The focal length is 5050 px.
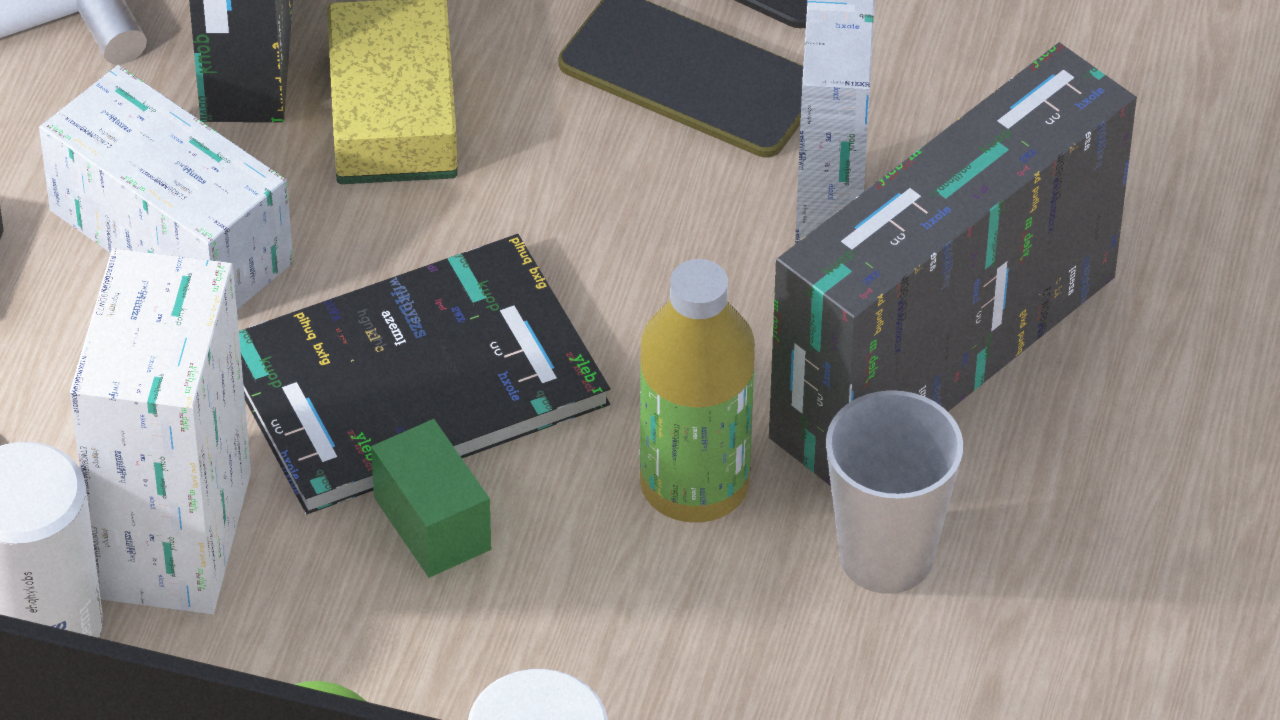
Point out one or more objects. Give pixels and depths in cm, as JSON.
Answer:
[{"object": "phone", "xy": [688, 73], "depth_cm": 293.0}, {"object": "block", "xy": [431, 498], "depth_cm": 268.6}]

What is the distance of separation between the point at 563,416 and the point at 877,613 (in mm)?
214

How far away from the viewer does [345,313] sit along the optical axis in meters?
2.807

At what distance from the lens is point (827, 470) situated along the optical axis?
2.741 metres

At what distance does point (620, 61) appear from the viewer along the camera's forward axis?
9.633ft

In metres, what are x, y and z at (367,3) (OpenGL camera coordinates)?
(-0.157, 0.206, -2.919)

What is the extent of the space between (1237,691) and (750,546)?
10.73 inches

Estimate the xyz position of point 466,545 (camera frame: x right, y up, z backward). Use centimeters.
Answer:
(-9.3, -9.9, -270.6)

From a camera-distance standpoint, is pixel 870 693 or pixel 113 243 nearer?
pixel 870 693

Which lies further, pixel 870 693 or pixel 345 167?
pixel 345 167

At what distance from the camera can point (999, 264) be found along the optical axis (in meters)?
2.721

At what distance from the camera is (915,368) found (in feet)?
8.919

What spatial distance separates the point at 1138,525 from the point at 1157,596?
0.048 metres

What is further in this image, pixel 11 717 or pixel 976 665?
pixel 976 665

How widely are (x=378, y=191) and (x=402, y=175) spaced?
1.6 cm

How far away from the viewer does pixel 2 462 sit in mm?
2602

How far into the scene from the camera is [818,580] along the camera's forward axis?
2710 millimetres

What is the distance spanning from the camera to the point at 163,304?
2.598 m
